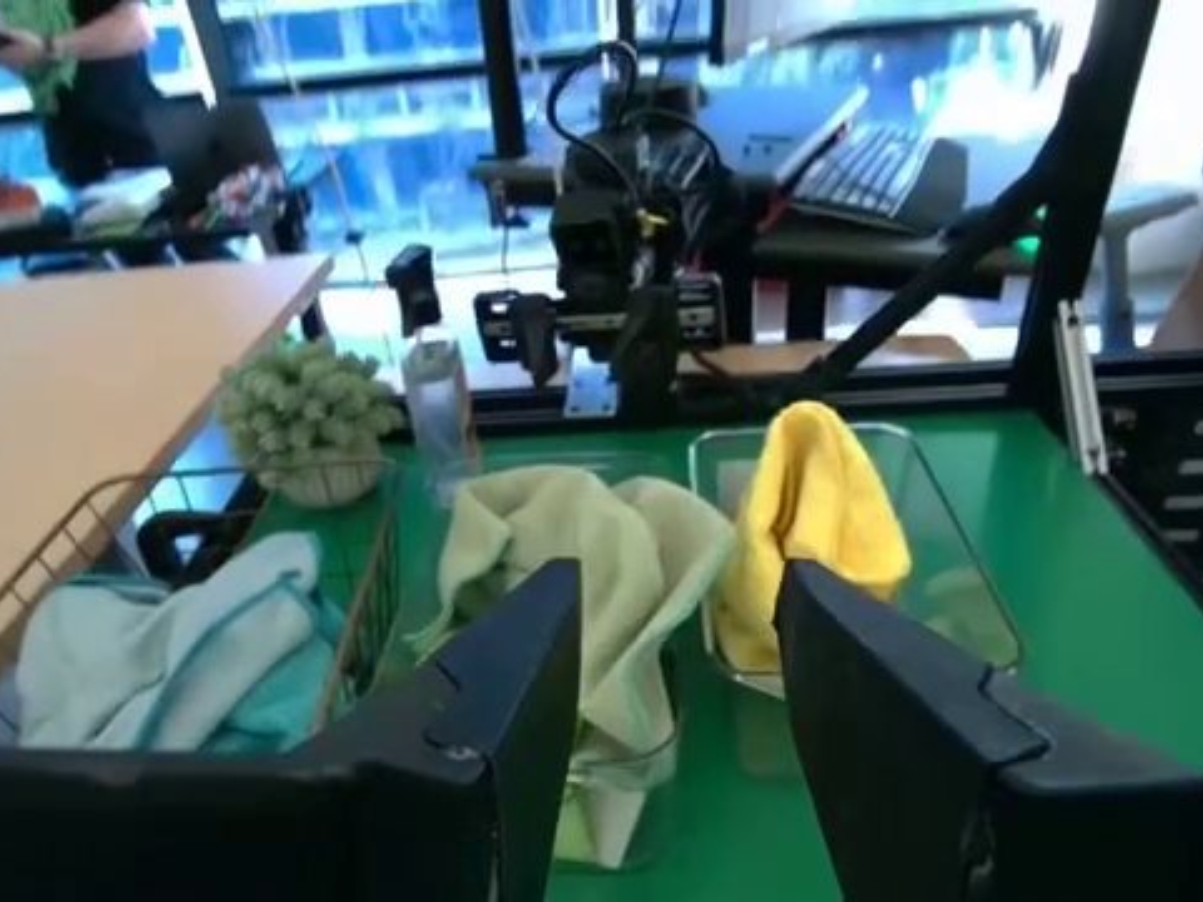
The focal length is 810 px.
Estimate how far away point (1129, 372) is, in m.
0.769
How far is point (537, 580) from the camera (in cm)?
9.7
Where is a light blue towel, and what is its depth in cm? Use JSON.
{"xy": [161, 672], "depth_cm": 42.2}
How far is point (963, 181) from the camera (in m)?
1.103
